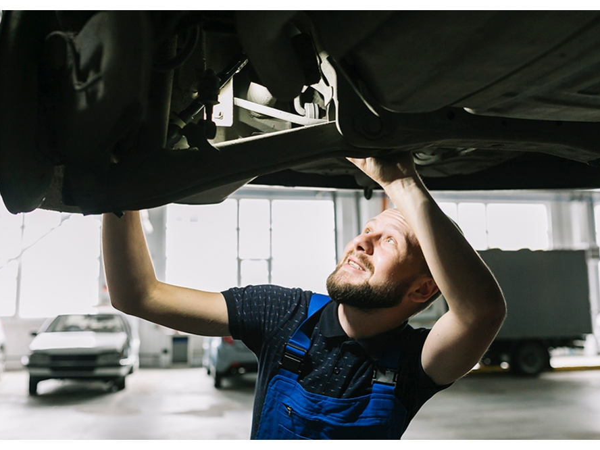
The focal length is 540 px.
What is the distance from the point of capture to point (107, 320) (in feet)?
23.4

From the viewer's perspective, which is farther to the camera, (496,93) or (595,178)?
(595,178)

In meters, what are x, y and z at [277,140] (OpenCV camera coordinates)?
(-0.05, -0.18, 1.16)

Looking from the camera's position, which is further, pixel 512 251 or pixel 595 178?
pixel 512 251

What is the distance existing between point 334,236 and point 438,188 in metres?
8.87

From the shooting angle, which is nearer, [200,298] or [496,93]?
[496,93]

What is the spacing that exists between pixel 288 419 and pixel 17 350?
9808 millimetres

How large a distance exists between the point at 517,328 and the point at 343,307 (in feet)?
24.0

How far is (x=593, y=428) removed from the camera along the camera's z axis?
4.86m

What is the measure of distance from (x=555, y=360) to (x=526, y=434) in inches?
240

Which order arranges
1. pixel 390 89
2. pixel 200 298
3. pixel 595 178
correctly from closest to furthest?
1. pixel 390 89
2. pixel 200 298
3. pixel 595 178

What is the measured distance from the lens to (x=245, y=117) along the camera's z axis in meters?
1.71

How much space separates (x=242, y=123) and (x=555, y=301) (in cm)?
779

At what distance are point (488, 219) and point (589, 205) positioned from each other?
2313mm

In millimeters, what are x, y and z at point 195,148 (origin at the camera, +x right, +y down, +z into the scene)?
(-220, -162, 1140)

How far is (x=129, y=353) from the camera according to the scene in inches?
270

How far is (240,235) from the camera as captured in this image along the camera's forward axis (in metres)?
10.7

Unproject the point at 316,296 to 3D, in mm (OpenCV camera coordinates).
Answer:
(51, 219, 1655)

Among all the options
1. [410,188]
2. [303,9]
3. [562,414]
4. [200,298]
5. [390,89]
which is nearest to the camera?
[303,9]

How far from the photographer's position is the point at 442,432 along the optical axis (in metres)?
4.74

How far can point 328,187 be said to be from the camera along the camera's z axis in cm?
206

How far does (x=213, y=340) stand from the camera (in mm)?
7283

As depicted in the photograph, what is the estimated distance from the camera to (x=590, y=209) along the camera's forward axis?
38.3 feet
